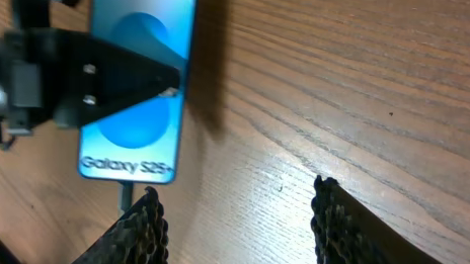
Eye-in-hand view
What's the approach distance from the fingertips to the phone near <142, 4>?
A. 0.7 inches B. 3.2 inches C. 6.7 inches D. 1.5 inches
C
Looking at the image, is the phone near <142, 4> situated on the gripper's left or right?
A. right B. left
B
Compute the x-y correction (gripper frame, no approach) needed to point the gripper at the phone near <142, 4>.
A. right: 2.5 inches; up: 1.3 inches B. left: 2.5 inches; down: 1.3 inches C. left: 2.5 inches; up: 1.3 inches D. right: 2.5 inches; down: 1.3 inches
C
